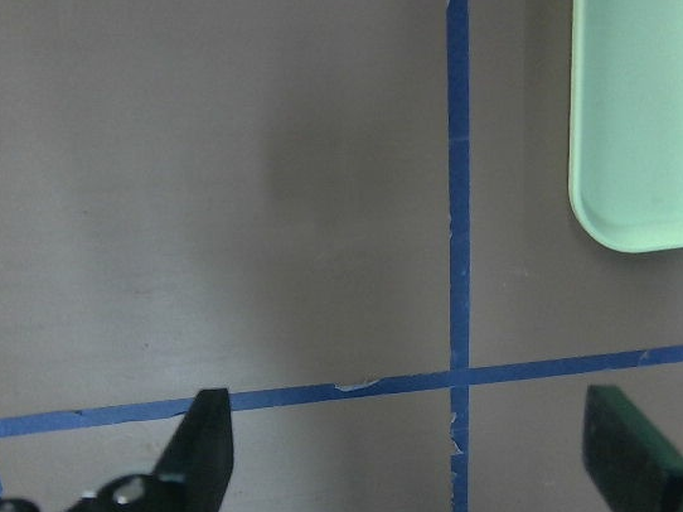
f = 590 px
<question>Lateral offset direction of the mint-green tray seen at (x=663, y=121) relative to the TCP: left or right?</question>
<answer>Right</answer>
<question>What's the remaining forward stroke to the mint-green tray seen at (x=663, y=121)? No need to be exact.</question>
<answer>About 5 inches</answer>
